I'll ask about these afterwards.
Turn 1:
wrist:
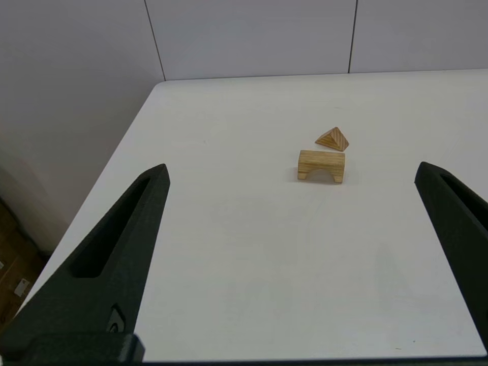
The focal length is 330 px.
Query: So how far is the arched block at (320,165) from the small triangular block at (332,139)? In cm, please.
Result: 8.3 cm
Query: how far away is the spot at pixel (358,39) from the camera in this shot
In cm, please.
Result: 64.7 cm
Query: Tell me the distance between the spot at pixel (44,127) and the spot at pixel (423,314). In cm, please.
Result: 90.2 cm
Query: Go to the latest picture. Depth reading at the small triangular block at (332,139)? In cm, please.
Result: 48.4 cm
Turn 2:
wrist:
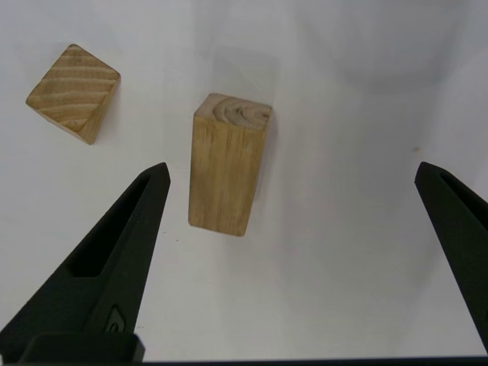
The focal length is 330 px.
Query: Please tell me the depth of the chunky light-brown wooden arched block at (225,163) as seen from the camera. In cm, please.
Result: 14.0 cm
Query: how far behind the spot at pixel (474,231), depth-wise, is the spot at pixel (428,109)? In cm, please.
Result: 5.8 cm
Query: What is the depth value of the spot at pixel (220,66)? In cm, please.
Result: 15.0 cm
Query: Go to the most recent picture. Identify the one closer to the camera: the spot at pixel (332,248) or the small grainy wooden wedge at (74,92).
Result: the small grainy wooden wedge at (74,92)
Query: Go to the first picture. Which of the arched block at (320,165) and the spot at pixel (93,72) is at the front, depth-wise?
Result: the arched block at (320,165)
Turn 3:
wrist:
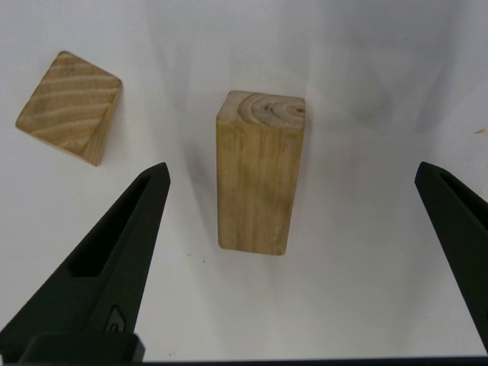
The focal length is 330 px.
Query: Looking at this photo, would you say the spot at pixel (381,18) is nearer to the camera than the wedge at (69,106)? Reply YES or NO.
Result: YES
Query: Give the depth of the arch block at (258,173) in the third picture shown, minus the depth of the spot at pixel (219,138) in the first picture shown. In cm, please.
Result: -42.4 cm
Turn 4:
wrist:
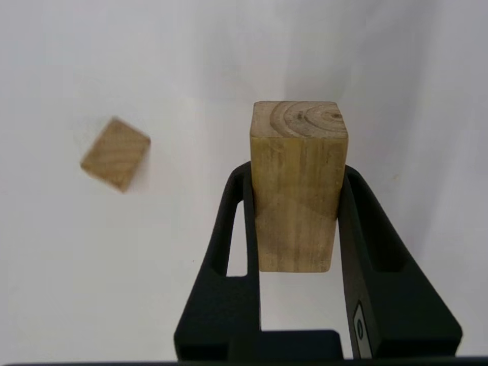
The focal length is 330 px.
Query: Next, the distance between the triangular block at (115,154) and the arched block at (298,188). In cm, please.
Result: 12.9 cm
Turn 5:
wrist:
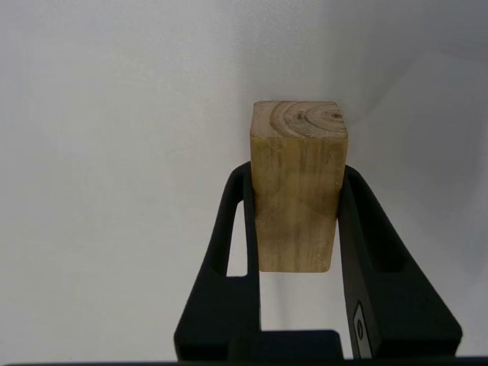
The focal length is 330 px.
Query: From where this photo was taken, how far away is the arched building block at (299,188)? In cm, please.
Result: 10.6 cm
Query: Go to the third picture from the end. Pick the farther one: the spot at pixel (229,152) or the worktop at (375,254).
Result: the worktop at (375,254)
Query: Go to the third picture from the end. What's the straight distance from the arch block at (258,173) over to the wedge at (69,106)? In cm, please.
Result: 7.8 cm
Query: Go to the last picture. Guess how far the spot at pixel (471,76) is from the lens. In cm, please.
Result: 10.6 cm
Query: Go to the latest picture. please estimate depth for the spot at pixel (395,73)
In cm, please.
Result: 11.2 cm
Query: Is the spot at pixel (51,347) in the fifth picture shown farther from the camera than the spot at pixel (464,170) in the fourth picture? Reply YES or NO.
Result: YES
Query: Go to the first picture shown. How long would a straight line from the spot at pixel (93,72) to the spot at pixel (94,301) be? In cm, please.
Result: 77.5 cm
